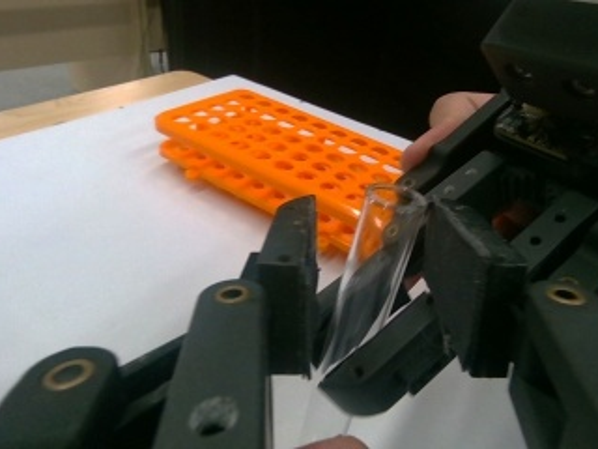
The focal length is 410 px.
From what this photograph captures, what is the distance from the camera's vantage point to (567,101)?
0.389ft

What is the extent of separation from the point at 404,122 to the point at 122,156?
2.877 feet

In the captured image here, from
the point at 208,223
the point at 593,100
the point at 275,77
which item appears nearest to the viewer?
the point at 593,100

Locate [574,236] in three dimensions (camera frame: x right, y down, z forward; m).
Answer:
(0.075, 0.003, 0.104)

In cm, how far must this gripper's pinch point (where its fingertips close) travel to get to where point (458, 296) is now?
3.5

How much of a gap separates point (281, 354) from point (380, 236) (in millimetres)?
42

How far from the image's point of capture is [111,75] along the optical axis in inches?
71.48

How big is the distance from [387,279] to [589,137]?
0.077 meters

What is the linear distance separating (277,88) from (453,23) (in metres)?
0.636

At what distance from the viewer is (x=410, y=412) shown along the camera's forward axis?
22.1 centimetres

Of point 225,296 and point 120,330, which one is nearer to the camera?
point 225,296

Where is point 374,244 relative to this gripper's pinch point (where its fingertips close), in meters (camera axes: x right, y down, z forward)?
(0.002, 0.003, -0.004)

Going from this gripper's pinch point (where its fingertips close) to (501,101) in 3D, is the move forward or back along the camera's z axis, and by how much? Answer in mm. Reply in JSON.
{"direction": "forward", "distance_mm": 39}

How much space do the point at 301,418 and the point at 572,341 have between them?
0.181 meters

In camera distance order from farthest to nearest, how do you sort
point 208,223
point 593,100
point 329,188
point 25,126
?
point 25,126 > point 208,223 > point 329,188 > point 593,100

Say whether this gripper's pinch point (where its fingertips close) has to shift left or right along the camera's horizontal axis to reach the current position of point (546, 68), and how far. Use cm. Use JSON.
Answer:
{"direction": "right", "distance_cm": 5.5}

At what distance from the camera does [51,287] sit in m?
0.264

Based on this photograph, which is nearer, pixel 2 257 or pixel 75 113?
pixel 2 257

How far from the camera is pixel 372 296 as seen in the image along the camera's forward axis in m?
0.110

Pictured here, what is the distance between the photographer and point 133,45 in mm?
1729

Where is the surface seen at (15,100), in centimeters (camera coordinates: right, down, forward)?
(-127.1, -56.1, 192.1)

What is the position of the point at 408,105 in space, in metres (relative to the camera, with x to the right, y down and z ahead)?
(0.299, -0.323, 1.085)

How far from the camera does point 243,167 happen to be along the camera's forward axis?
0.327m

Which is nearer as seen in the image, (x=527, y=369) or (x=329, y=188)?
(x=527, y=369)

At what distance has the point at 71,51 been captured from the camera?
157.6 cm

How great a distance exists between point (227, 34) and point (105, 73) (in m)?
0.716

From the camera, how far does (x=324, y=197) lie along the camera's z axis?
0.295 metres
